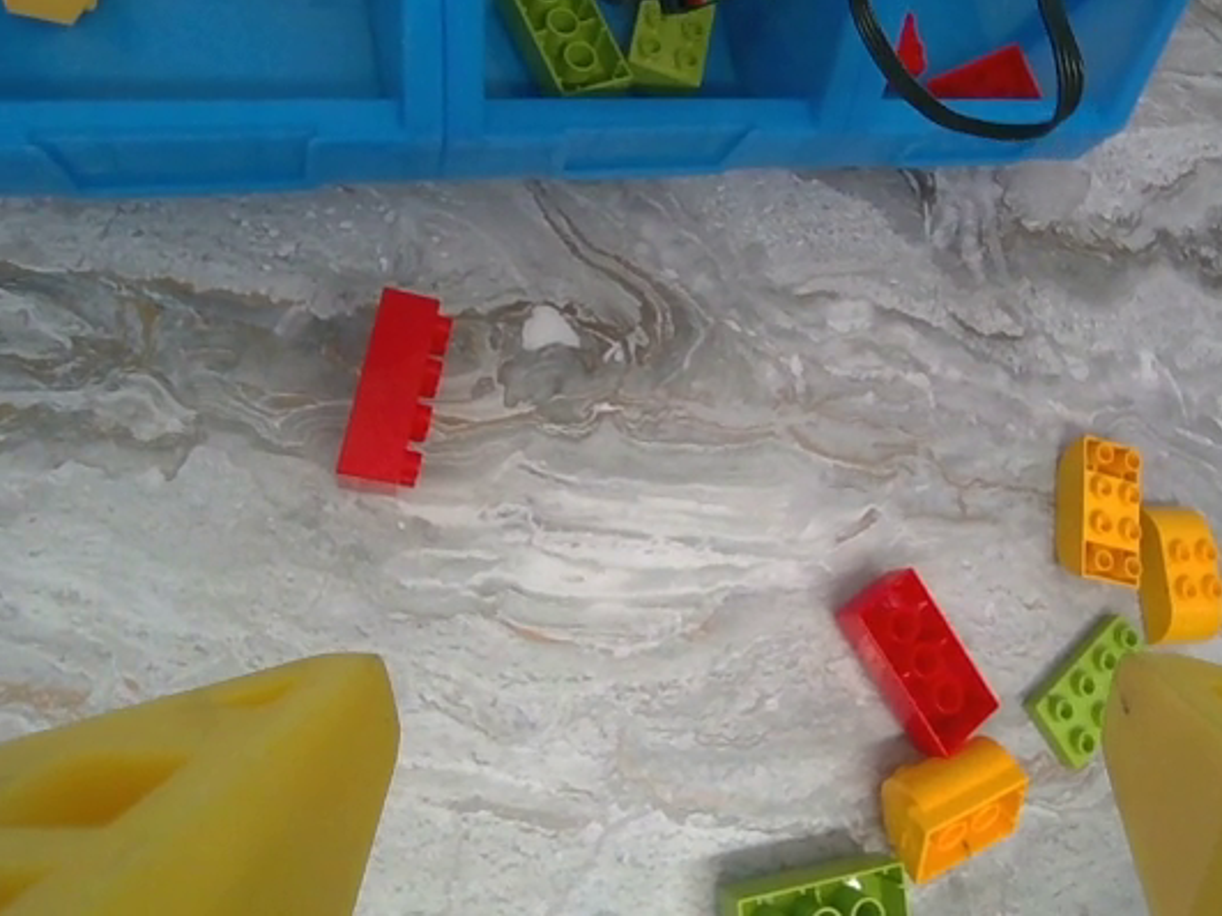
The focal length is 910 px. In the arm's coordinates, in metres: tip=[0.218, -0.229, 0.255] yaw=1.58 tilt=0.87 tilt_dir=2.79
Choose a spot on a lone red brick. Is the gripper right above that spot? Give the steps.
Lone red brick: at (394, 387)
Spot straight below the gripper: (475, 693)
Offset right in the image ≈ -0.038 m
Offset up in the image ≈ 0.092 m
Image right, in the arm's axes = (cos(yaw), sin(yaw)) = (cos(1.58), sin(1.58)) = (-0.009, 1.000)
Image up, in the arm's axes = (-sin(yaw), cos(yaw)) = (-1.000, -0.009)
Move = offset right × image right + offset up × image up = -0.038 × (-0.009, 1.000) + 0.092 × (-1.000, -0.009) = (-0.092, -0.039) m
Target = tip + move = (0.218, -0.229) + (-0.092, -0.039) = (0.126, -0.268) m
Length of the move = √((-0.092)² + (-0.039)²) = 0.100 m
Lined up (within 0.02 m)? 0.100 ≥ 0.02, so no
